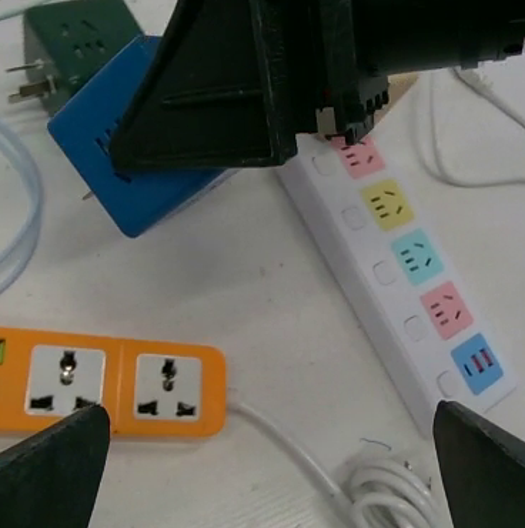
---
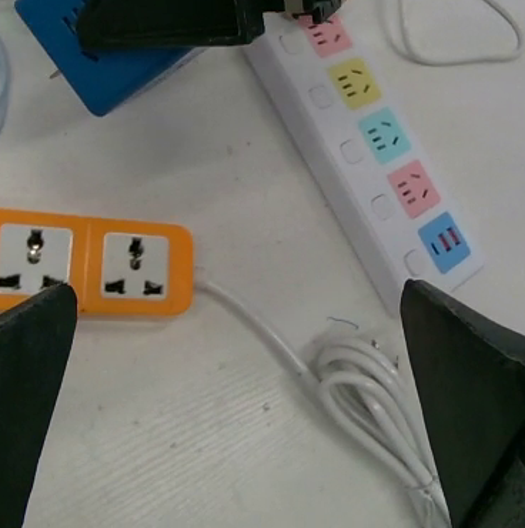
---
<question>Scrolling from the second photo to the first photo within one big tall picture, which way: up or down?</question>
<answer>up</answer>
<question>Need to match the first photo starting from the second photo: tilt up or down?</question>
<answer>up</answer>
